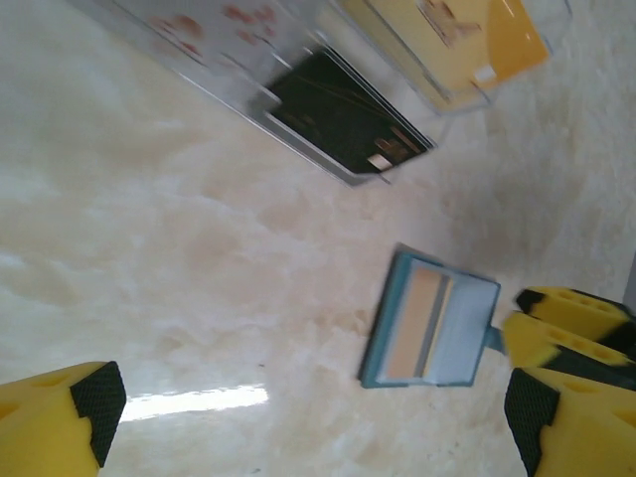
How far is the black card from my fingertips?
13.9cm.

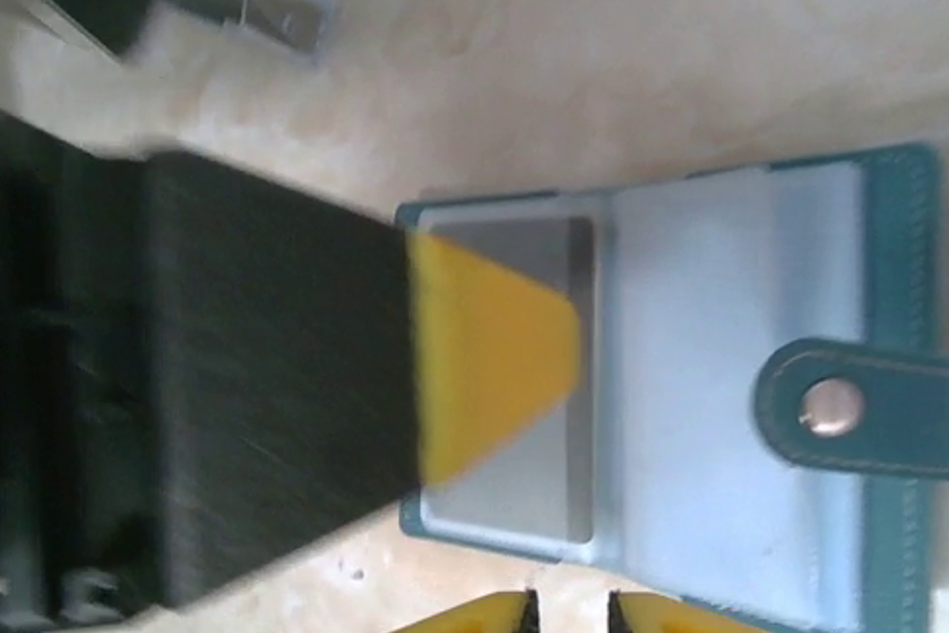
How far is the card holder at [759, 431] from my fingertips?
5.0cm.

